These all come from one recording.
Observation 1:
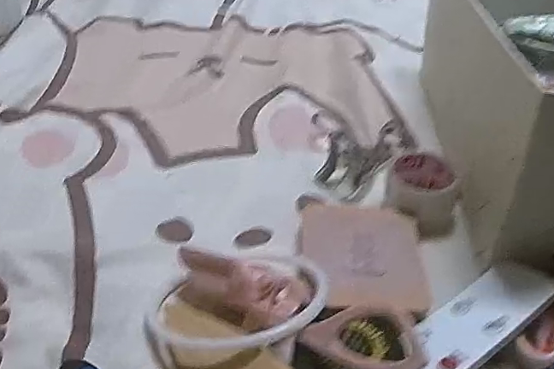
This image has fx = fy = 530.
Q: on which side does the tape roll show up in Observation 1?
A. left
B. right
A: B
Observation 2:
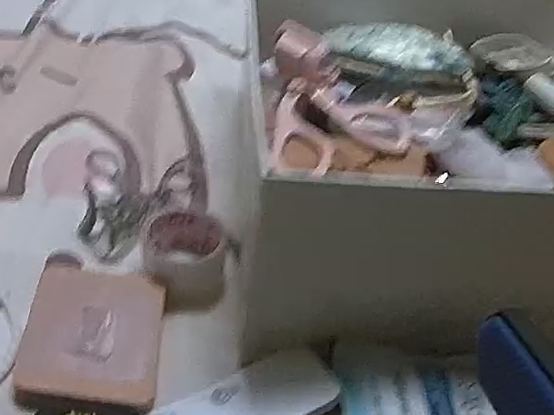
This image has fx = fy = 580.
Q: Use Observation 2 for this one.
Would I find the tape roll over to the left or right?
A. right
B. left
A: B
